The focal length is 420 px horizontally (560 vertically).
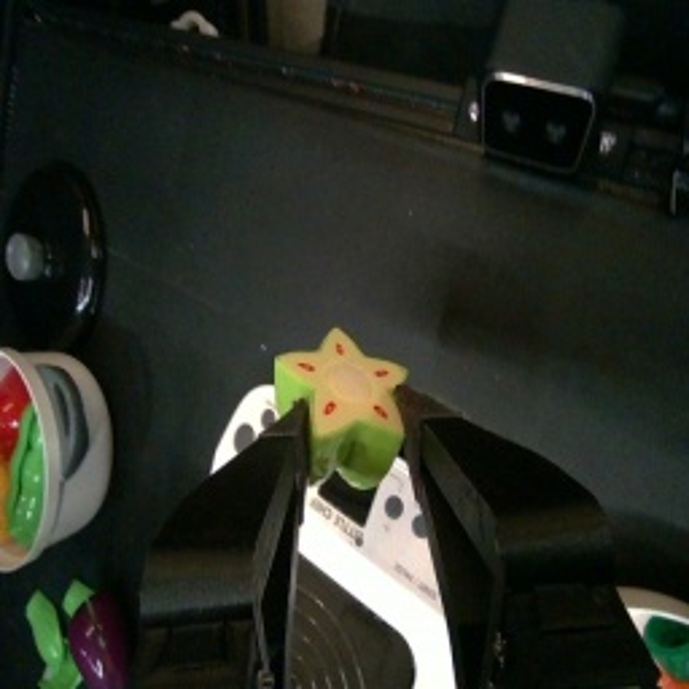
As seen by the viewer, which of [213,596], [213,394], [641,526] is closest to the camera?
[213,596]

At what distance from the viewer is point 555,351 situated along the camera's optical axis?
0.202 metres

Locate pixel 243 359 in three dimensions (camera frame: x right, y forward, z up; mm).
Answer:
(-66, 273, -6)

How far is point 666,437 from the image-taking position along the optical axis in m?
0.186

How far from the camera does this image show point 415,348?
0.748ft

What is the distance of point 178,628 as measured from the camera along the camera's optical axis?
6.9 cm

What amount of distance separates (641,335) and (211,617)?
201 millimetres

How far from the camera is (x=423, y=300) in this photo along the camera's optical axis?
0.227 m

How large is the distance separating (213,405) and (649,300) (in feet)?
0.814

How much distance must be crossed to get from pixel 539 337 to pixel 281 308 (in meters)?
0.147

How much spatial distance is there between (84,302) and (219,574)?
0.314m

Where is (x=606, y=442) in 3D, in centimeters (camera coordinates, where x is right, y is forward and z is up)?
(12.1, 19.5, -3.3)

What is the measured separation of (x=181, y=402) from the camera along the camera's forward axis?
29.4cm

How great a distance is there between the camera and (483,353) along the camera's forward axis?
21.5 cm

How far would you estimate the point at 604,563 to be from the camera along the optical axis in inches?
2.81

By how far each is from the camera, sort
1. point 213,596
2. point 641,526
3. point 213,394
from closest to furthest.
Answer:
point 213,596
point 641,526
point 213,394

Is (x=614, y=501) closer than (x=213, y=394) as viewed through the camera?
Yes

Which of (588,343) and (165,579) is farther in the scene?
(588,343)

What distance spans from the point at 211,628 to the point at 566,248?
196mm

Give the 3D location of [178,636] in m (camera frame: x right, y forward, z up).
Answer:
(-0.027, 0.069, -0.036)

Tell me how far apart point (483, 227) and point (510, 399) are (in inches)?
2.63

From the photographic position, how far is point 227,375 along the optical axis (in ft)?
0.911
